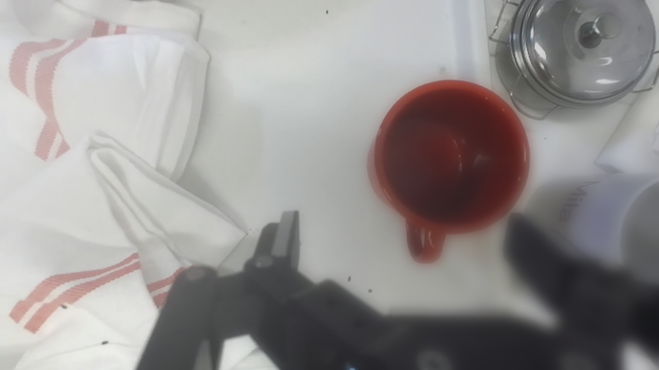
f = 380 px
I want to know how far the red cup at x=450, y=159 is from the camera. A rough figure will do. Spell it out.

twenty-nine centimetres

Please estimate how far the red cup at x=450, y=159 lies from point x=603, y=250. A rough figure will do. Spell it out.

eleven centimetres

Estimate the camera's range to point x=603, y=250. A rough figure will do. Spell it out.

twenty-one centimetres

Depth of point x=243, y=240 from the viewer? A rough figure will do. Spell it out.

thirty centimetres

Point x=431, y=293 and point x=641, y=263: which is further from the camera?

point x=431, y=293

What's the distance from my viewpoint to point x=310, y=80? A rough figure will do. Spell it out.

thirty centimetres

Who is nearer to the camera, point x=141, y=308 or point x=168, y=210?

point x=141, y=308

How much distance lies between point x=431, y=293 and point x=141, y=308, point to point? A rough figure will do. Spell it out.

twenty-one centimetres

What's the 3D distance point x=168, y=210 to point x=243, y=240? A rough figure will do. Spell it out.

six centimetres

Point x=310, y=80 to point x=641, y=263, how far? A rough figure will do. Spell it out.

twenty-six centimetres

